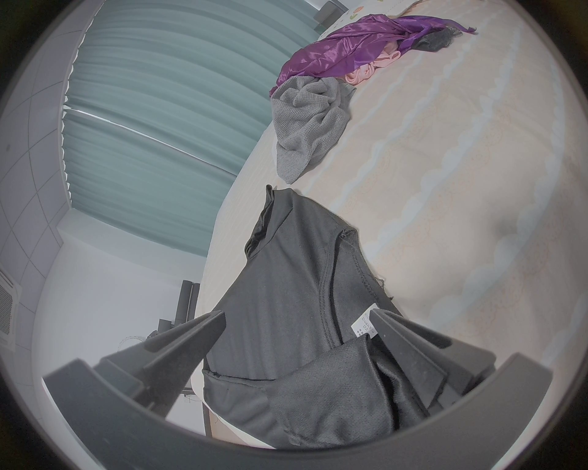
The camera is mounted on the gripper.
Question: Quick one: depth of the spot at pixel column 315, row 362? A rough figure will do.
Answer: 0.12 m.

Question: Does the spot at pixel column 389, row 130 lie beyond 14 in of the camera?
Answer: No.

